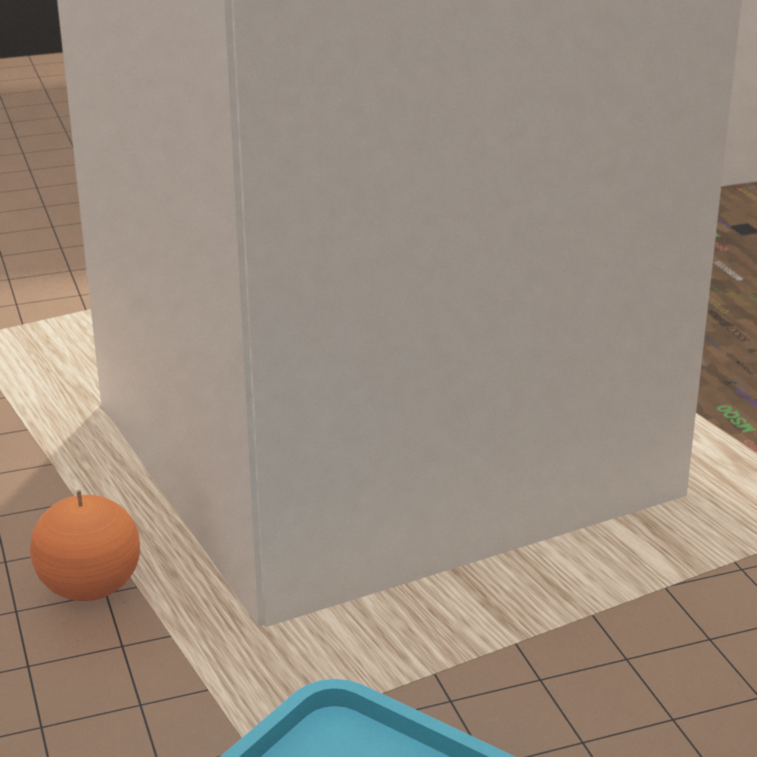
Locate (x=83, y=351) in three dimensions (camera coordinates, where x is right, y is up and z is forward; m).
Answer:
(-0.231, 0.021, 1.168)

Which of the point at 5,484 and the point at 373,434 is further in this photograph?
the point at 5,484

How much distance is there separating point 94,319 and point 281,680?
345mm

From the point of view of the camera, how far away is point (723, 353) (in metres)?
2.608

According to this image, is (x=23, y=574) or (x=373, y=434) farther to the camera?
(x=23, y=574)

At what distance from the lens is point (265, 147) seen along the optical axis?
2.394 ft

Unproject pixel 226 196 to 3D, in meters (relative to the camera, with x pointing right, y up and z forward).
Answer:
(-0.076, 0.091, 0.747)

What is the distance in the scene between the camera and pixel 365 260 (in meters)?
0.785

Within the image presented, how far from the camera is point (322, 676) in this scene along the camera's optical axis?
0.824 meters

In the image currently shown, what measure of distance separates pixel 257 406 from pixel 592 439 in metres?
0.235

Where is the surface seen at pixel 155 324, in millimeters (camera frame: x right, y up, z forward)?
(-137, 33, 915)

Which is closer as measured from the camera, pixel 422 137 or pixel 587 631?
pixel 422 137

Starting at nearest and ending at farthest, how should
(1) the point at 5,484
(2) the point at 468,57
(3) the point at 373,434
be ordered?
(2) the point at 468,57 → (3) the point at 373,434 → (1) the point at 5,484

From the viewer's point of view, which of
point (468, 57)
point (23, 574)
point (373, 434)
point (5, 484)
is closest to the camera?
point (468, 57)

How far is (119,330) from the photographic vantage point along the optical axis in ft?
3.274

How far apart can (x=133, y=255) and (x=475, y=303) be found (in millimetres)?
229

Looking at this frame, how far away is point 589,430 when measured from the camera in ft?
3.002

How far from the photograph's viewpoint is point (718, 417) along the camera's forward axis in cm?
241.1

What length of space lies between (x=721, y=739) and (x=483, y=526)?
0.655 ft

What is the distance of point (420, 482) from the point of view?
2.853 feet

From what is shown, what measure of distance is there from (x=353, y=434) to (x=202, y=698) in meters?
0.165

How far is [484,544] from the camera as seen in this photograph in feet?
3.003

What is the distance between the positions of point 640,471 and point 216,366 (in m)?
0.295
